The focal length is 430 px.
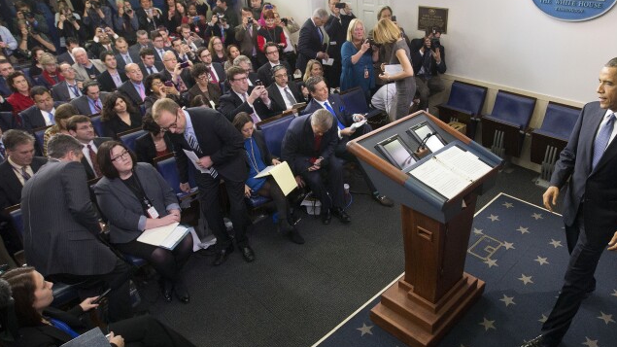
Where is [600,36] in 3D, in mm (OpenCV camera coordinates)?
(3376, -1579, 4737)

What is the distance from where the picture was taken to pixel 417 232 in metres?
2.89

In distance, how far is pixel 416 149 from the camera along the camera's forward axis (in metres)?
2.87

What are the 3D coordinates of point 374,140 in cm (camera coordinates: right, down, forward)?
(44, -22, 281)

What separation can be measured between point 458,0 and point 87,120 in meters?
4.97

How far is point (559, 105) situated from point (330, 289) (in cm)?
371

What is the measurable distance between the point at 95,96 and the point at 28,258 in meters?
2.91

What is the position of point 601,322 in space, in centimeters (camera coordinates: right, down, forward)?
(234, 119, 317)

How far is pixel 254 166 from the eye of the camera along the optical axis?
4592mm

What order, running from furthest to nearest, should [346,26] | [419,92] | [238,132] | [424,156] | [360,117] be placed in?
[346,26], [419,92], [360,117], [238,132], [424,156]

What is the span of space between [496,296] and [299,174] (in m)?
2.36

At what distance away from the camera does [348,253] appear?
4.33 m

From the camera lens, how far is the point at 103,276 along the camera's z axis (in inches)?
134

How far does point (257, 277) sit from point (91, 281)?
141cm

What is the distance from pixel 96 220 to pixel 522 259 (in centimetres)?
373

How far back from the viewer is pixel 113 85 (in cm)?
688

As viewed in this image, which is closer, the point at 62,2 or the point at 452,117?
the point at 452,117

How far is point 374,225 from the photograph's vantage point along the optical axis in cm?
473

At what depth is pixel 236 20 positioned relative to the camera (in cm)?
1067

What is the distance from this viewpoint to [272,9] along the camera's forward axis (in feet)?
28.2

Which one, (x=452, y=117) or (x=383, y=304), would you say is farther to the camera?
(x=452, y=117)

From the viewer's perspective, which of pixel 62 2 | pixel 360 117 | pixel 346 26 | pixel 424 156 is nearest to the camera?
pixel 424 156

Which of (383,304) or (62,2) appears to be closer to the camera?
(383,304)
